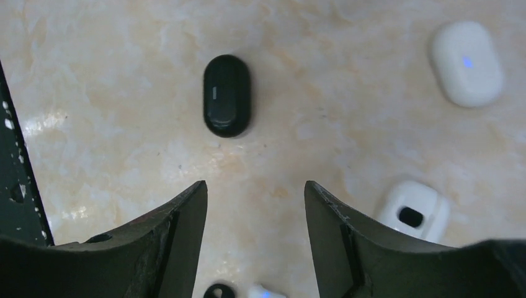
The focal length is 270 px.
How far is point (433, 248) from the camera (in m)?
0.063
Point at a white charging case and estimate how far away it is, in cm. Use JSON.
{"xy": [415, 211], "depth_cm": 19.3}
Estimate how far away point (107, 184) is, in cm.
23.8
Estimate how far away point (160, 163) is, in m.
0.235
